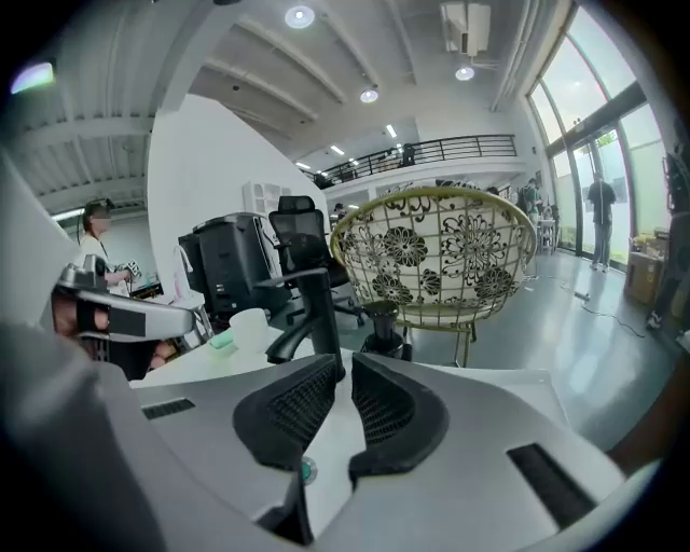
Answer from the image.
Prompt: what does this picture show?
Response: a wide-angle gripper view of an open workspace with a floral-patterned chair, a black office chair, some people and tall windows.

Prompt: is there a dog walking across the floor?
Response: no, there's no dog

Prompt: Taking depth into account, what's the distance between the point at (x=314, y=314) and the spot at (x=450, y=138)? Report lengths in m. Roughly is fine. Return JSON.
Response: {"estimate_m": 6.1}

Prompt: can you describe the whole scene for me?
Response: it's a fisheye view of a big, bright indoor space with white walls, a shiny grey floor and a railed upper level. a round chair with a black and white floral pattern sits in the middle next to a black office chair, with dark gripper fingers in the foreground. a few people are around, including one on the left and one standing near the tall windows on the right.

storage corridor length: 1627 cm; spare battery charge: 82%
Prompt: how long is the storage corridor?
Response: the storage corridor is 1627 cm long.

